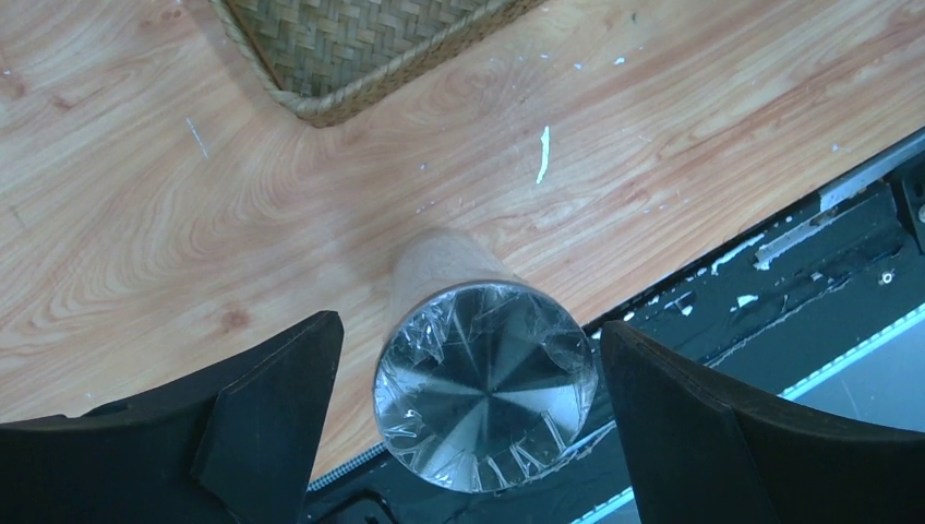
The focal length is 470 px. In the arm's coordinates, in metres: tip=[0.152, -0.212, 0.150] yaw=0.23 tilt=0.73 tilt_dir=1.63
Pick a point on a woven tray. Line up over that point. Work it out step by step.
Woven tray: pixel (335, 51)
Going straight down, the gripper lands at: (468, 325)
Offset right in the picture ≈ -0.057 m
Offset up in the picture ≈ 0.116 m
Picture right, in the arm's axes = (cos(yaw), sin(yaw)) = (cos(0.23), sin(0.23)) = (0.974, 0.228)
Picture up, in the arm's axes = (-sin(yaw), cos(yaw)) = (-0.228, 0.974)
Move = offset right · picture right + offset up · picture up = -0.057 · (0.974, 0.228) + 0.116 · (-0.228, 0.974) = (-0.082, 0.100) m
Target = tip + move = (0.152, -0.212) + (-0.082, 0.100) = (0.070, -0.112) m
Length of the move = √((-0.082)² + 0.100²) = 0.129 m
Lined up before moving (within 0.02 m)? 0.129 ≥ 0.02, so no
